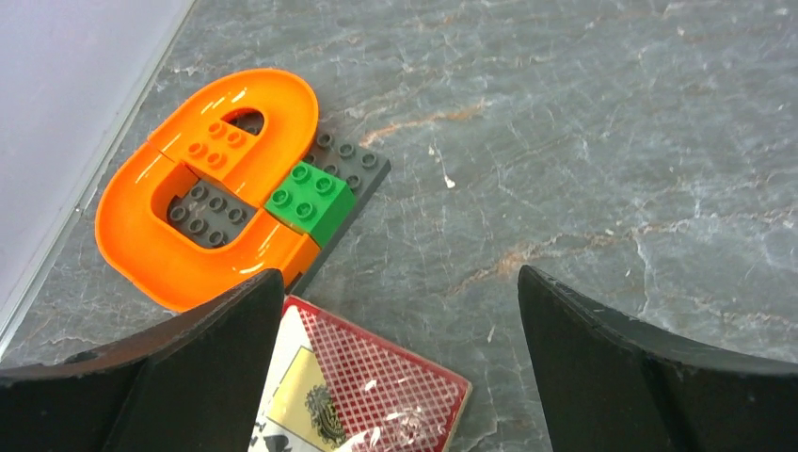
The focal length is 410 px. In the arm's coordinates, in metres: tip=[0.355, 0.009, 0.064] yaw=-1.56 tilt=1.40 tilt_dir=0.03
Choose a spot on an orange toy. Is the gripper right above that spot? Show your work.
Orange toy: pixel (198, 148)
Spot straight below the gripper: (418, 319)
Error right in the image ≈ -0.116 m
Error up in the image ≈ 0.092 m
Image right, in the arm's axes = (cos(yaw), sin(yaw)) = (cos(-1.56), sin(-1.56)) = (0.011, -1.000)
Image up, in the arm's axes = (-sin(yaw), cos(yaw)) = (1.000, 0.011)
Move = error right × image right + error up × image up = -0.116 × (0.011, -1.000) + 0.092 × (1.000, 0.011) = (0.091, 0.117) m
Goal = tip + move = (0.355, 0.009) + (0.091, 0.117) = (0.446, 0.126) m
Distance to move = √(0.091² + 0.117²) = 0.148 m
Lined up (within 0.02 m)? 0.148 ≥ 0.02, so no
